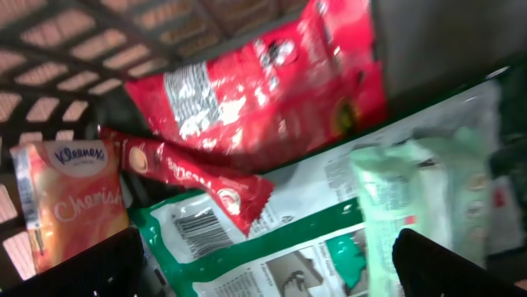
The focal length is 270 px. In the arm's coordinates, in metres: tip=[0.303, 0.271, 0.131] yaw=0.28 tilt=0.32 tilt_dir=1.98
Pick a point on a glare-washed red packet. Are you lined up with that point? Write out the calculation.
Glare-washed red packet: pixel (152, 157)
Going straight down, the gripper lands at: (266, 203)
Offset right in the picture ≈ -0.077 m
Offset up in the picture ≈ 0.015 m
Picture right, in the arm's axes = (cos(yaw), sin(yaw)) = (cos(0.28), sin(0.28)) = (0.961, 0.276)
Picture up, in the arm's axes = (-sin(yaw), cos(yaw)) = (-0.276, 0.961)
Move = offset right * picture right + offset up * picture up = -0.077 * (0.961, 0.276) + 0.015 * (-0.276, 0.961) = (-0.078, -0.007) m
Target = tip + move = (0.303, 0.271) + (-0.078, -0.007) = (0.225, 0.264) m
Length of the move = sqrt((-0.078)^2 + (-0.007)^2) = 0.078 m
Lined up (within 0.02 m)? 0.078 >= 0.02, so no
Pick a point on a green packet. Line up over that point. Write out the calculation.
Green packet: pixel (305, 260)
Going straight down, the gripper lands at: (266, 203)
Offset right in the picture ≈ 0.028 m
Offset up in the picture ≈ -0.063 m
Picture right, in the arm's axes = (cos(yaw), sin(yaw)) = (cos(0.28), sin(0.28)) = (0.961, 0.276)
Picture up, in the arm's axes = (-sin(yaw), cos(yaw)) = (-0.276, 0.961)
Move = offset right * picture right + offset up * picture up = 0.028 * (0.961, 0.276) + (-0.063) * (-0.276, 0.961) = (0.044, -0.053) m
Target = tip + move = (0.303, 0.271) + (0.044, -0.053) = (0.347, 0.218) m
Length of the move = sqrt(0.044^2 + (-0.053)^2) = 0.069 m
Lined up before the move (within 0.02 m)? 0.069 >= 0.02, so no
